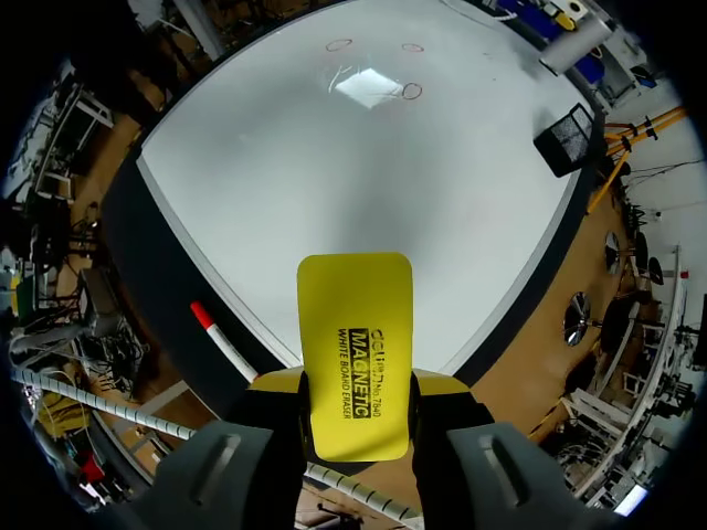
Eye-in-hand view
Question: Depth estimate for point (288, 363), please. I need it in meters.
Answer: 0.235

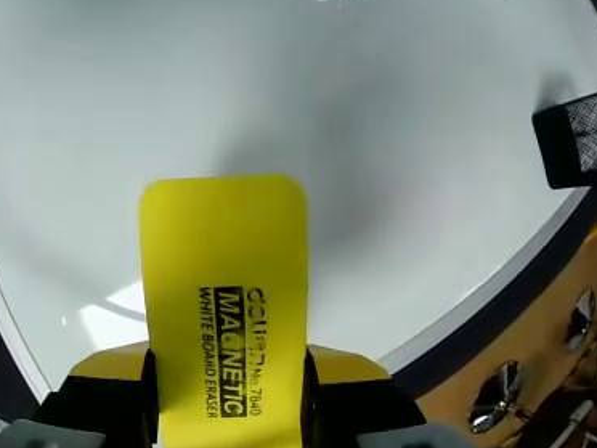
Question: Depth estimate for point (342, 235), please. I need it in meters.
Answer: 0.205

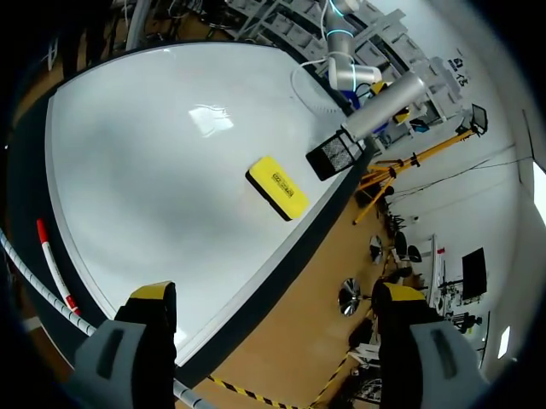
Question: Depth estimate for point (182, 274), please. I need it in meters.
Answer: 0.189

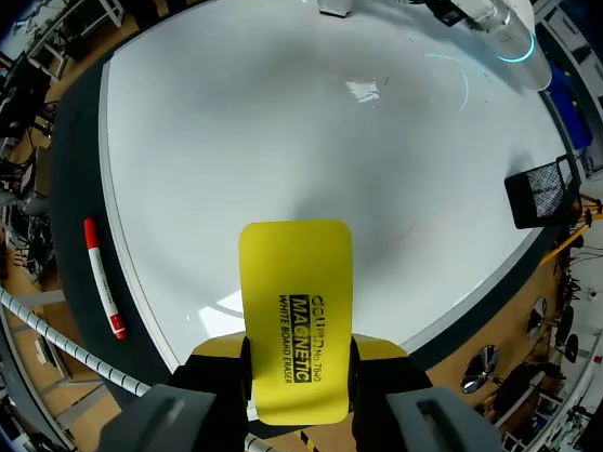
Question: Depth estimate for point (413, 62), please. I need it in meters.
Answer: 0.220

